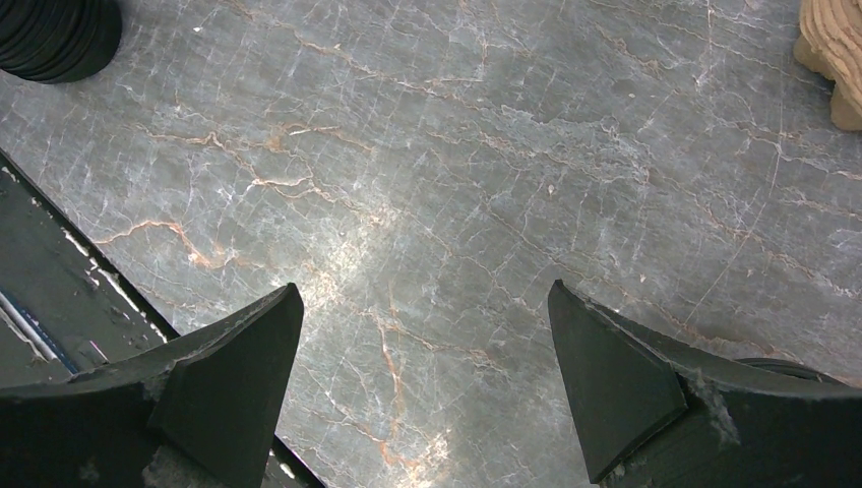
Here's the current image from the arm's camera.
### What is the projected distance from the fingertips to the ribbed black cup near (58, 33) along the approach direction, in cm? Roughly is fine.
20 cm more.

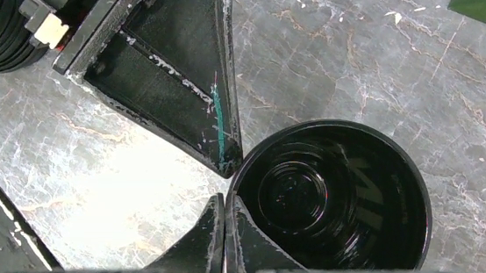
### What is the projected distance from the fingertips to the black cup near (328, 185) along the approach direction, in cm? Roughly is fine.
6 cm more.

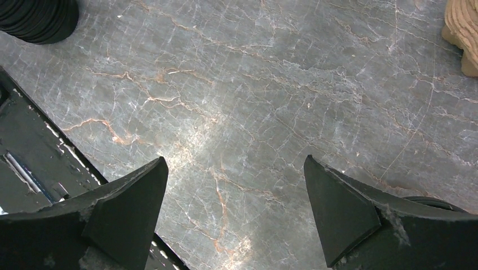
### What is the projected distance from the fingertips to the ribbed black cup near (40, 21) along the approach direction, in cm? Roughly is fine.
20 cm more.

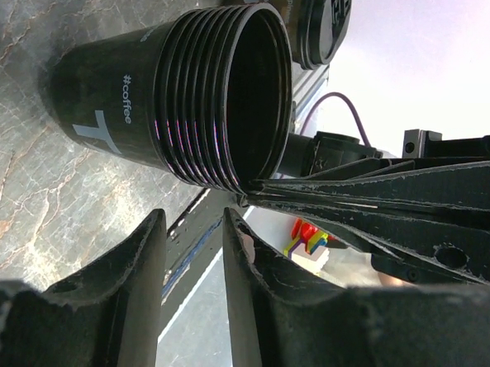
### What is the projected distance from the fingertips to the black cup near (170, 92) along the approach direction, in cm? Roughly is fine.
4 cm more.

